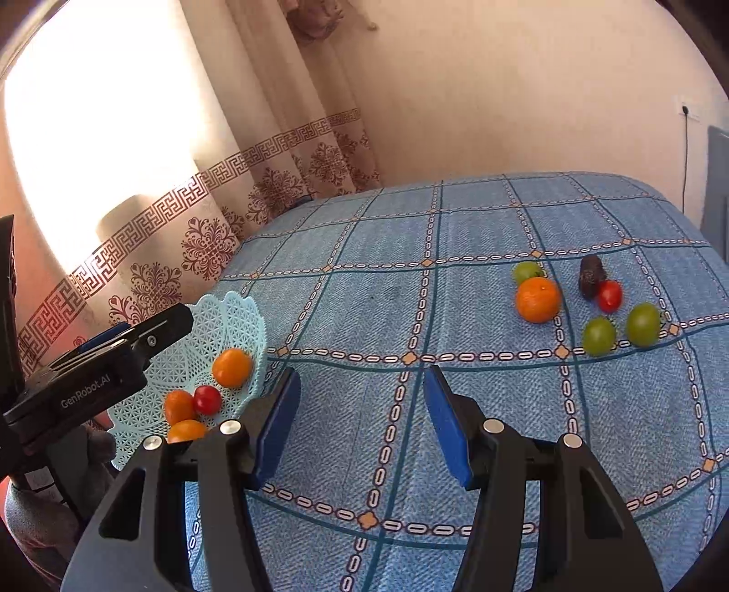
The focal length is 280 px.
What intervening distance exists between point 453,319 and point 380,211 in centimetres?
26.6

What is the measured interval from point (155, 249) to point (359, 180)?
0.892 metres

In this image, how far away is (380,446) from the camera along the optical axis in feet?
0.574

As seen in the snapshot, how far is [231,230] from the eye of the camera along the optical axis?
1.722ft

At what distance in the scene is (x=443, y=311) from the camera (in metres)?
0.252

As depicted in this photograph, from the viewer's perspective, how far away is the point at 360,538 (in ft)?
0.414

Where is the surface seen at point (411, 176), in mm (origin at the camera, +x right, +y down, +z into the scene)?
(207, -526, 1099)

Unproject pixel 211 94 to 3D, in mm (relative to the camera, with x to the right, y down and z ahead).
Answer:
(-319, -435, 410)

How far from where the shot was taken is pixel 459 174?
3.362 feet

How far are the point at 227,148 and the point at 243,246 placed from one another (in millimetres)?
226

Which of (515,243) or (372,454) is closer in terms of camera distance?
(372,454)

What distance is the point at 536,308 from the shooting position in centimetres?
19.0

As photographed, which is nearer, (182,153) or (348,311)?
(348,311)

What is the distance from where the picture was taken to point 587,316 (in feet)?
0.612

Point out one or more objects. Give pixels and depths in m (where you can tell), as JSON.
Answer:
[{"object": "red tomato", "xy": [610, 295]}, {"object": "blue checked bedspread", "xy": [410, 282], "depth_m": 0.296}, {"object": "basket", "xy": [246, 314], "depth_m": 0.269}, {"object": "dark fruit", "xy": [591, 275], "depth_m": 0.181}, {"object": "green fruit", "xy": [599, 335], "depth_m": 0.150}]

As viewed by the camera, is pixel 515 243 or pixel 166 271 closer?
pixel 515 243

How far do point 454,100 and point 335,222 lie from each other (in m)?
0.819

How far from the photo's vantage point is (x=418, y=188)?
19.80 inches
